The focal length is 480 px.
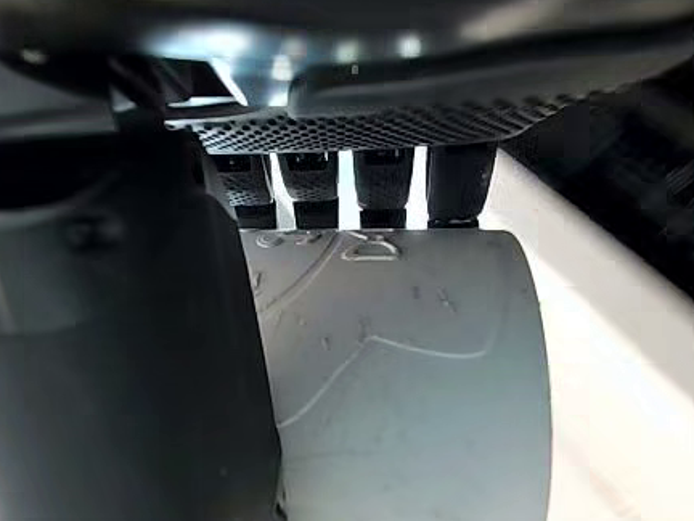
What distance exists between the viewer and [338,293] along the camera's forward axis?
0.316 feet

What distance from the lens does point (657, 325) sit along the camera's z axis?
282mm

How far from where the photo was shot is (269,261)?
10.3cm

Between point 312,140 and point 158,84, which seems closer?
point 158,84

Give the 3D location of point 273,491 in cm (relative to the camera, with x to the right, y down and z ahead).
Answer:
(-1.1, 3.6, 7.3)

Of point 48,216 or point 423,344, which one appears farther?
point 423,344

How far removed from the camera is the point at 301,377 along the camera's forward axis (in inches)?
3.39

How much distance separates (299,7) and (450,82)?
1.9 cm

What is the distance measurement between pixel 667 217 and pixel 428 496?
0.332m

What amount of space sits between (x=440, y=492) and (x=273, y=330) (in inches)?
1.67

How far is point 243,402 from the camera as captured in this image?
63 mm

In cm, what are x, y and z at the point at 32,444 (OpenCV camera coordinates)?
(-3.3, 1.9, 4.8)

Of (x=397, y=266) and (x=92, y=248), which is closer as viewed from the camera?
(x=92, y=248)

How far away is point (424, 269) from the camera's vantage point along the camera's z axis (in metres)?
0.100

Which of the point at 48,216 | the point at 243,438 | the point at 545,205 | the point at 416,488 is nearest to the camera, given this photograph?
the point at 48,216

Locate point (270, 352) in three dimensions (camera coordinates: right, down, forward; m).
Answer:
(-0.014, 0.017, 0.088)

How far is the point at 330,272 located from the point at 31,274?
61 millimetres

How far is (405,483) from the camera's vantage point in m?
0.084

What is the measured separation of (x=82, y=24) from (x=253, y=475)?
5.7cm

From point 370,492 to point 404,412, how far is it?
0.016m

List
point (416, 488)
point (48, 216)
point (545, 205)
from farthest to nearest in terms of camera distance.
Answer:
1. point (545, 205)
2. point (416, 488)
3. point (48, 216)

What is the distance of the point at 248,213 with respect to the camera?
141 mm

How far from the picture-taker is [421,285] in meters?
0.098
